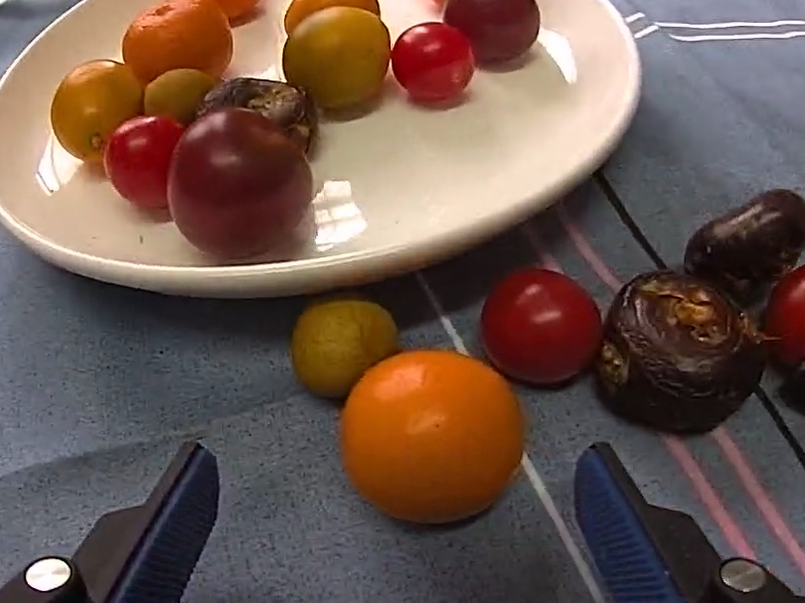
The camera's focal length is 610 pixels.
Operator: Seen from the camera, is the motion left or right when the hand shifts sideways from where the dark passion fruit at column 682, row 356 is to where the orange at column 433, row 427 is?
Robot: left
Operator: With the gripper at the image centre, which of its sides is more likely to bump the dark passion fruit at column 682, row 356, left or right?
Robot: right
